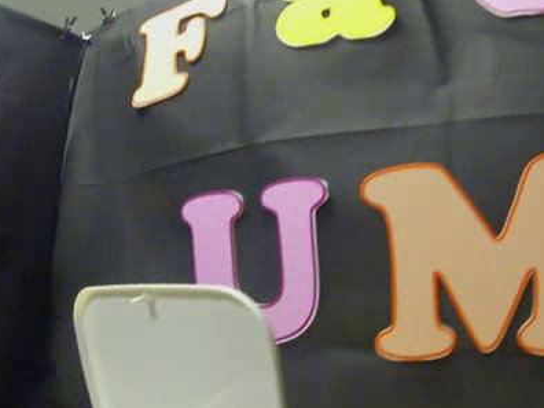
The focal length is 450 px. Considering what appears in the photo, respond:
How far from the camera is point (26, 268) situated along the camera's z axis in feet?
3.649

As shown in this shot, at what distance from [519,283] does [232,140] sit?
1.934ft

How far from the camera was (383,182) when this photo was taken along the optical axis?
69.9 centimetres

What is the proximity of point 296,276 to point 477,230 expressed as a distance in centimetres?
30.7

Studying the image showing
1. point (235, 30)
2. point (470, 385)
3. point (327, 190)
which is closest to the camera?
point (470, 385)

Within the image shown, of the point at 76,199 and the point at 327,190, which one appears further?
the point at 76,199

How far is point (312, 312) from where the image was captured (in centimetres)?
70.9

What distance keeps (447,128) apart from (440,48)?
17.8 cm

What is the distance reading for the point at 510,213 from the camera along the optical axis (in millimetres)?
582

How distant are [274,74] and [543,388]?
0.764m

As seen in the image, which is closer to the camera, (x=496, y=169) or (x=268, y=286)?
(x=496, y=169)

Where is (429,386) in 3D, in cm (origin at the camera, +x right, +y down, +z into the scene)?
(23.6, 28.0, 57.6)

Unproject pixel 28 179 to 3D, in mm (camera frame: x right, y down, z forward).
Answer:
(-683, -120, 1175)

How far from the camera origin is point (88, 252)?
1078mm

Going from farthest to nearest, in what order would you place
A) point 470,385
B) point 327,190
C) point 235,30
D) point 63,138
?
point 63,138 → point 235,30 → point 327,190 → point 470,385

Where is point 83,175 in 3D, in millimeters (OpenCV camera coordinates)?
(-509, -114, 1182)

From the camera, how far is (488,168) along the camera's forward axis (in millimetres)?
615

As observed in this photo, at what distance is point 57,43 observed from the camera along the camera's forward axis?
4.476 feet

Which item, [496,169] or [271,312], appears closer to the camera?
[496,169]

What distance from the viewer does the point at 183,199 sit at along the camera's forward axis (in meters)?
0.927

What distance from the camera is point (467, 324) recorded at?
0.574 m

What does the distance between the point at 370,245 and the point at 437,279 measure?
0.397ft

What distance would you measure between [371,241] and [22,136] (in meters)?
1.043
